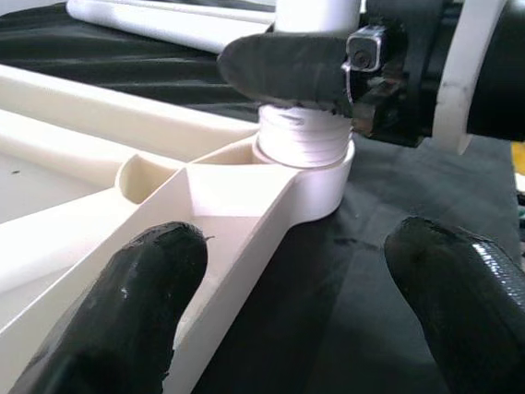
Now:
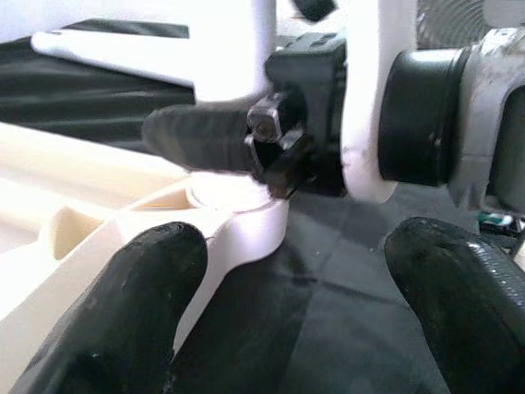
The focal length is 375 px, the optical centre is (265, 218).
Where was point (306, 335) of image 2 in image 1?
[348, 289]
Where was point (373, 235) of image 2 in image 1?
[409, 202]
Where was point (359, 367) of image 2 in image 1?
[400, 320]
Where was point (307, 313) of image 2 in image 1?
[349, 270]
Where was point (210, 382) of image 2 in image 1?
[259, 324]
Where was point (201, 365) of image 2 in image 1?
[249, 310]
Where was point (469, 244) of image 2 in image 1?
on the gripper
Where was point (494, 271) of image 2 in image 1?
on the gripper
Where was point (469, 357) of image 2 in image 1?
on the gripper
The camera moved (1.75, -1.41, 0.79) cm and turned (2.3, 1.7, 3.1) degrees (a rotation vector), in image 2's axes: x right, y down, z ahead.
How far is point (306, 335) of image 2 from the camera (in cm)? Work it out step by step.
Same point in image 1: (348, 289)
Lens distortion: small
With the camera's turn undone = (348, 289) rotated by (-2.3, -1.7, -3.1) degrees = (341, 300)
Parallax in x = 341 − 306 = 35 px
Pixels from centre = 341 − 265 = 76 px
Depth = (focal length × move right − pixels from centre × move ahead) ÷ parallax = (375 × 1.75 − 76 × 0.79) ÷ 35 = (656.25 − 60.04) ÷ 35 = 596.21 ÷ 35 = 17.0 cm
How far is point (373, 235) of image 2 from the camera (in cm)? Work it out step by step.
Same point in image 1: (409, 202)
Lens distortion: small
With the camera's turn undone = (409, 202) rotated by (-2.3, -1.7, -3.1) degrees = (396, 210)
Parallax in y = 210 − 235 = -25 px
Pixels from centre = 210 − 218 = -8 px
Depth = (focal length × move down − pixels from centre × move ahead) ÷ parallax = (375 × (-1.41) − (-8) × 0.79) ÷ (-25) = (-528.75 − (-6.32)) ÷ (-25) = -522.43 ÷ (-25) = 20.9 cm
